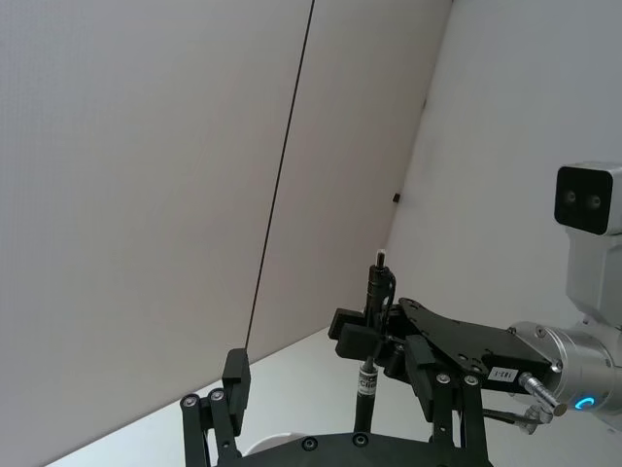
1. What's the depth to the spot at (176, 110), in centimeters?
The camera is 34.2 centimeters from the spot at (176, 110).
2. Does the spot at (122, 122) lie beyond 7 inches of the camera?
yes
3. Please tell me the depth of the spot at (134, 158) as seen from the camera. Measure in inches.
Somewhere near 12.7 inches.
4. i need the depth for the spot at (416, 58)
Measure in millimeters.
Roughly 722 millimeters from the viewpoint.
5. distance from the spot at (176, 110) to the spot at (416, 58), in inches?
Just about 21.3 inches.
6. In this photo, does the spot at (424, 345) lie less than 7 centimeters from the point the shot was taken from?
no
